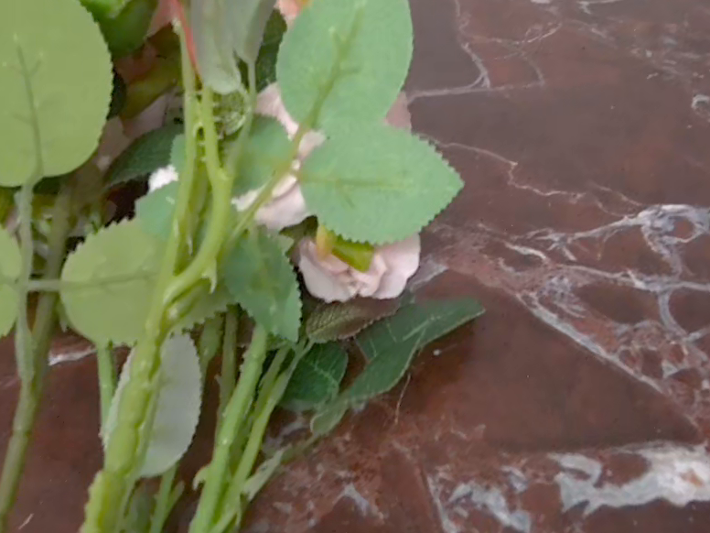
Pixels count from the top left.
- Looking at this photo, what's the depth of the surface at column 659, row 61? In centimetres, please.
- It's about 34.4 centimetres away.
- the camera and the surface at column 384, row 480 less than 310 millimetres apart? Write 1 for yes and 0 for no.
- 1
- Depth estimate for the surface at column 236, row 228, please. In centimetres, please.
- Estimated at 15.0 centimetres.
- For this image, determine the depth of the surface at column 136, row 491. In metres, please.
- Roughly 0.142 metres from the viewpoint.
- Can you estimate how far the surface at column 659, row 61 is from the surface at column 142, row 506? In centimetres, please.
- That's roughly 33.6 centimetres.
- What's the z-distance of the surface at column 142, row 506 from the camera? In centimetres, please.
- 14.3 centimetres or so.
